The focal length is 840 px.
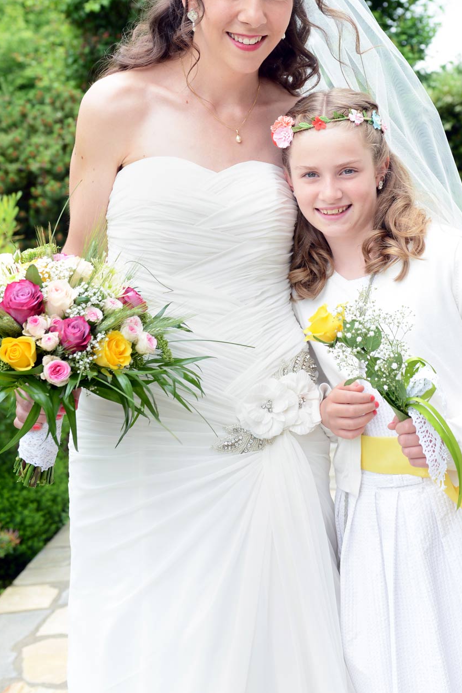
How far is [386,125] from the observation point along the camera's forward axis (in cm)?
241

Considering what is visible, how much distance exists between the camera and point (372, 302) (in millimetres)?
2095

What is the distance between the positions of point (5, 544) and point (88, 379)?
327cm

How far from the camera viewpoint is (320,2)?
106 inches

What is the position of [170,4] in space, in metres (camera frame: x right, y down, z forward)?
(-0.19, -1.09, 2.68)

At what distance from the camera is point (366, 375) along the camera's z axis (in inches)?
75.2

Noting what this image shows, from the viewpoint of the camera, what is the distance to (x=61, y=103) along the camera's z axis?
7551 mm

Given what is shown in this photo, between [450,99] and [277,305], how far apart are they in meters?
9.30

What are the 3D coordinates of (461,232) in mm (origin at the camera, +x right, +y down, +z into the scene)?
(647, -318, 2330)

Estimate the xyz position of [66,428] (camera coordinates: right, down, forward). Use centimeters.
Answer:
(-42, 21, 218)

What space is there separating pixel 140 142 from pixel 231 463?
38.6 inches

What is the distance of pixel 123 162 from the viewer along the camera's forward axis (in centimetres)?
251

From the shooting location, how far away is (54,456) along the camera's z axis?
2.35 m

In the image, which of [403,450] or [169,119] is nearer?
[403,450]

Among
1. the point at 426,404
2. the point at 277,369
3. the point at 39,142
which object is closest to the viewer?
the point at 426,404

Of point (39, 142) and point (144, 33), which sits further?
point (39, 142)

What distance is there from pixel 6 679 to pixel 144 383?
93.8 inches

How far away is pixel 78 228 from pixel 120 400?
0.77 m

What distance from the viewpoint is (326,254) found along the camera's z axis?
244 centimetres

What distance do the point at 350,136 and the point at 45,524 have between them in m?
3.84

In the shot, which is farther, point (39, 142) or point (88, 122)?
point (39, 142)

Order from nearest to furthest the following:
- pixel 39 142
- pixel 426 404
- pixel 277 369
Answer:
pixel 426 404 → pixel 277 369 → pixel 39 142

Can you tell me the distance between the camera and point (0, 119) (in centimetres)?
723
